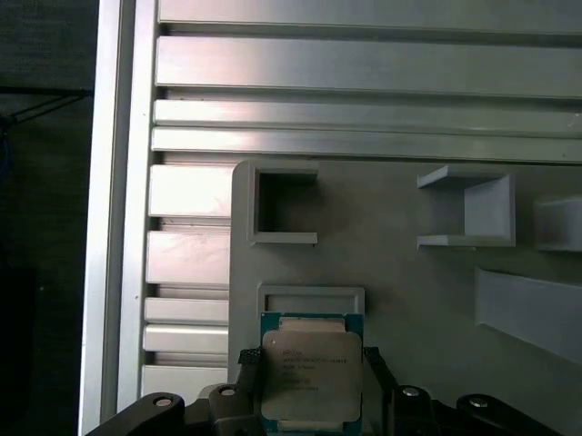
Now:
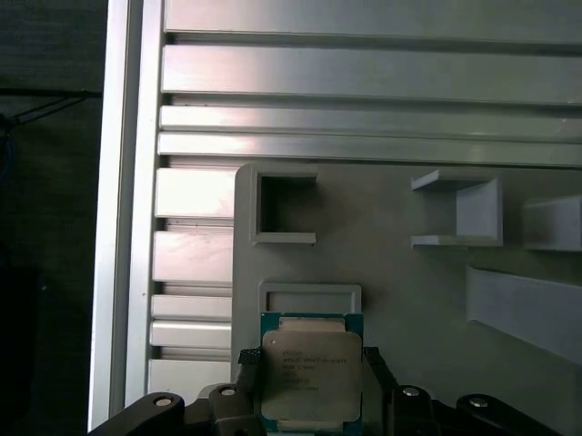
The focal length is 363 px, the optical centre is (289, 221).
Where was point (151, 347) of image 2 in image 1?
[144, 352]
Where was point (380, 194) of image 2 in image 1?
[384, 192]
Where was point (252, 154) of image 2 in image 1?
[250, 150]
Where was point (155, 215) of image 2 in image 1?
[148, 214]
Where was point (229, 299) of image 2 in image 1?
[226, 302]
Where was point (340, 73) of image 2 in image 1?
[342, 65]
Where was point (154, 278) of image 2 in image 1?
[147, 280]
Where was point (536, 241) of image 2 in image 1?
[549, 241]
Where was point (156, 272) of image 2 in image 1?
[150, 273]
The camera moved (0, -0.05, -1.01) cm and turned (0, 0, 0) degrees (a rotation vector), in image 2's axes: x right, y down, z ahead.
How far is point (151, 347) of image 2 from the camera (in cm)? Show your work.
Match in image 1: (144, 352)
Lens distortion: small
Without the rotation = (144, 352) rotated by (0, 0, 0) degrees = (144, 352)
Disparity in x = 144 - 151 = -7 px, too small to triangulate
Depth by eye ≈ 22.4 cm
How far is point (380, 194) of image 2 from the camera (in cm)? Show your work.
Match in image 1: (384, 192)
Lens distortion: small
Without the rotation = (384, 192) rotated by (0, 0, 0) degrees = (384, 192)
Disparity in x = 384 - 380 = 4 px, too small to triangulate
Depth by eye ≈ 21.9 cm
